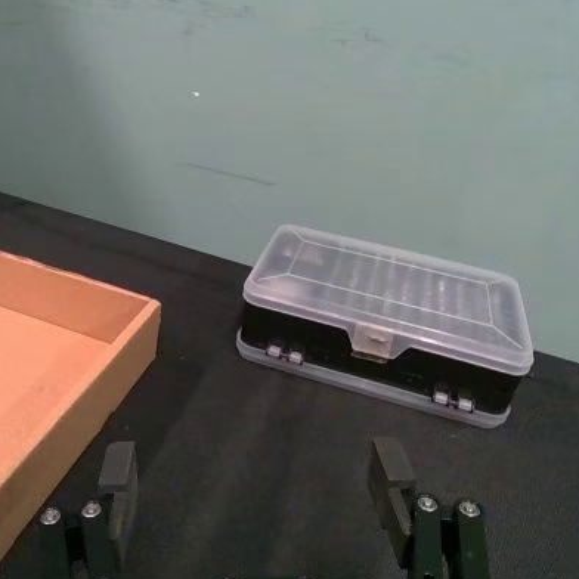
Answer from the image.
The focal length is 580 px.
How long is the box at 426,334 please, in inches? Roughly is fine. around 6 in
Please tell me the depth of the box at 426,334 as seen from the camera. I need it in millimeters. around 304 mm
